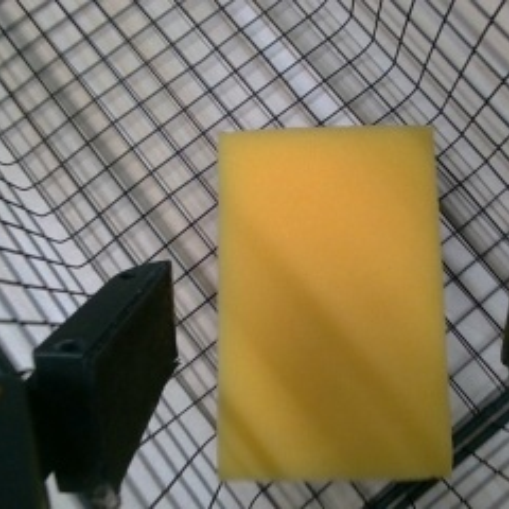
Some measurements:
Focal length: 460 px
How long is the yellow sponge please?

10.5cm.

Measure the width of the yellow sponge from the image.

6.7cm.

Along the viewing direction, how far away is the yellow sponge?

13.8cm.

